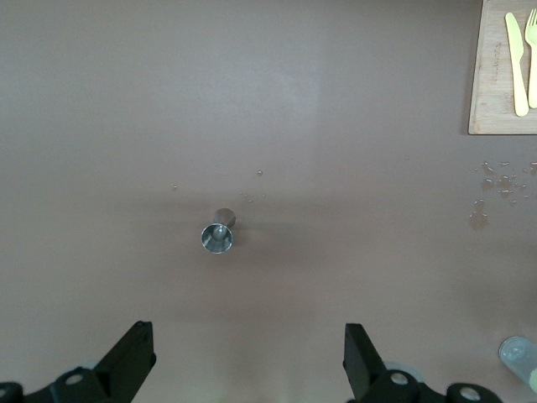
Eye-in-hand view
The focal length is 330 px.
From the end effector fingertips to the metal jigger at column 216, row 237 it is 36.0 cm.
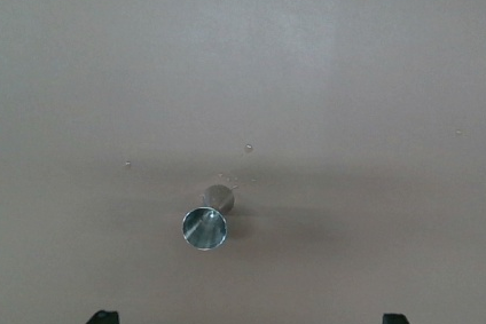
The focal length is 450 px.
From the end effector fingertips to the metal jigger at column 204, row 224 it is 32.0 cm.
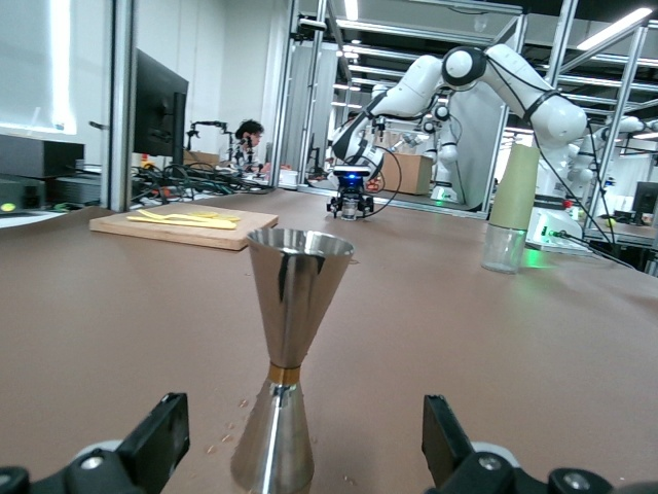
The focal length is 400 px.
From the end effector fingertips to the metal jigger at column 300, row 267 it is 5.6 cm.
